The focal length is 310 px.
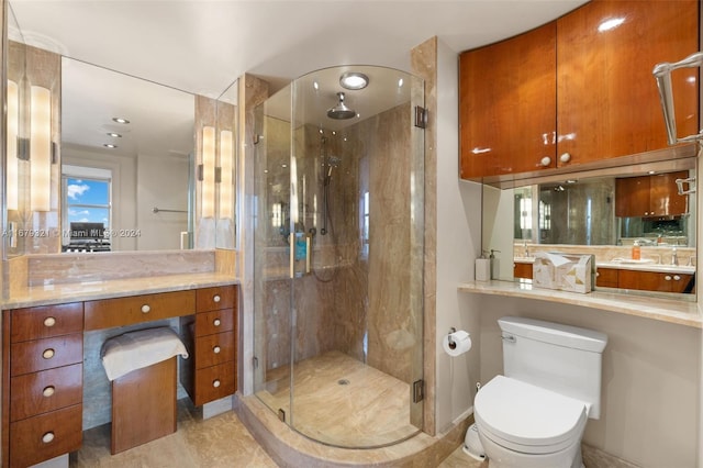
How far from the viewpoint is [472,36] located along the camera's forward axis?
5.48 ft

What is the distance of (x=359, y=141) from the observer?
2.43 m

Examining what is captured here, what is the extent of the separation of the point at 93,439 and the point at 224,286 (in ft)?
3.73

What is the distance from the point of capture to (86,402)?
6.28 ft

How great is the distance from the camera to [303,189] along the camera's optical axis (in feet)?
7.34

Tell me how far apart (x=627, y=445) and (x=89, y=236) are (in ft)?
10.6

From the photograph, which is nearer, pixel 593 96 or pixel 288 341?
pixel 593 96

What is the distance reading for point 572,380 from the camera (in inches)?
59.8

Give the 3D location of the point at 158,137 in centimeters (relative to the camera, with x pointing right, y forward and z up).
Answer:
(-141, 224, 70)

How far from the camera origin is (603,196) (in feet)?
5.46

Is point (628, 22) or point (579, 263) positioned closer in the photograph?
point (628, 22)

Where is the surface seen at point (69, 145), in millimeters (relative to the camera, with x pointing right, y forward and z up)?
(-1727, 1879, 542)

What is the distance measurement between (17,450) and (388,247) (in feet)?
7.24

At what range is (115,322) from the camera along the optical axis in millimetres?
1647

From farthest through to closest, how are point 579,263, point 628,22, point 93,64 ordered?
point 93,64, point 579,263, point 628,22

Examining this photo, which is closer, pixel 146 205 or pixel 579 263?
pixel 579 263

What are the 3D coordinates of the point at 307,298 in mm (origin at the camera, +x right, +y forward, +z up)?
(-358, 2467, -517)

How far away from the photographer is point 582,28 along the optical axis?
143 centimetres

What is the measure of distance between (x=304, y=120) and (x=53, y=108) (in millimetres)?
1484

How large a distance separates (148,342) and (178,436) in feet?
2.05

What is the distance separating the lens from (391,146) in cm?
240

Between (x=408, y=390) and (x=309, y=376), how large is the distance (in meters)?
0.79

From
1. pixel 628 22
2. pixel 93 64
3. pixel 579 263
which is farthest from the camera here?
pixel 93 64
